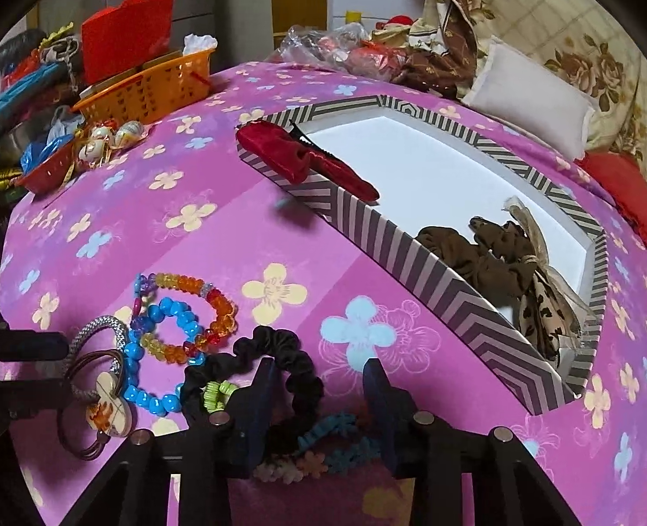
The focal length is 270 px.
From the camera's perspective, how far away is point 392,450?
0.07 meters

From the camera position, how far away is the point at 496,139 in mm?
325

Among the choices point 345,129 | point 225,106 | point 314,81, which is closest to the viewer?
point 345,129

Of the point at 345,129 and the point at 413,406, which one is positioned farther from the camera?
the point at 345,129

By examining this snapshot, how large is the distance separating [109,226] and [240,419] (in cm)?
23.8

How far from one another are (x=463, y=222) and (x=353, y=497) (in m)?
0.20

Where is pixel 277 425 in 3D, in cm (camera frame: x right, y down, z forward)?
(-2.0, 7.0, 10.1)

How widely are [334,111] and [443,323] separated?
276 mm

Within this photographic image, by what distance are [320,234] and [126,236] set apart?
0.17m

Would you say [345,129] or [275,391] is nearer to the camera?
[275,391]

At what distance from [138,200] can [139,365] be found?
184 mm

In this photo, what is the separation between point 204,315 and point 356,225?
10.3cm

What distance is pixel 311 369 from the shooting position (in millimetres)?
118

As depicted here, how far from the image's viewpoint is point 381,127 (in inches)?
12.57

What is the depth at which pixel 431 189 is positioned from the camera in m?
0.23

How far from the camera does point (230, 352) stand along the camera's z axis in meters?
0.13

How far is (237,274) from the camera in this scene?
6.39 inches

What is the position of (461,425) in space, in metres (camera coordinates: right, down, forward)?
(0.070, 0.078, 0.104)

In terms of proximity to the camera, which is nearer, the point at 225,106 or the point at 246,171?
the point at 246,171

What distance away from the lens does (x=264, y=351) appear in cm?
12.7

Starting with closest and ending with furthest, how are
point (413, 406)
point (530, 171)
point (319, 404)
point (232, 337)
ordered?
point (413, 406), point (319, 404), point (232, 337), point (530, 171)

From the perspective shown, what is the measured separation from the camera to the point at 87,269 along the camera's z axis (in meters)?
0.17

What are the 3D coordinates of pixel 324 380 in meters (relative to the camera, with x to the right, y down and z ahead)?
(0.001, 0.056, 0.121)
